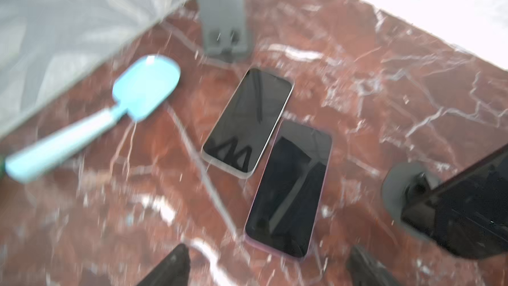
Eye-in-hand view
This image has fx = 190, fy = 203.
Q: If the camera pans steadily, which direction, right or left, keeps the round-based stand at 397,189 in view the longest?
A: right
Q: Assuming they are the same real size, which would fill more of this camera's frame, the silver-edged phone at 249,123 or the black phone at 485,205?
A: the black phone
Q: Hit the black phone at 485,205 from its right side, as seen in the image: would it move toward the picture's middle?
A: yes
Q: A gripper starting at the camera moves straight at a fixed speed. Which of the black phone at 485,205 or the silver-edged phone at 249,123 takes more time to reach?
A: the silver-edged phone
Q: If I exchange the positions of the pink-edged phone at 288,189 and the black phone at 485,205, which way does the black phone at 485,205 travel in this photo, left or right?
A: left
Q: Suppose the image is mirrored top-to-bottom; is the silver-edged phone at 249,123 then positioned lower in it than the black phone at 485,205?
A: yes
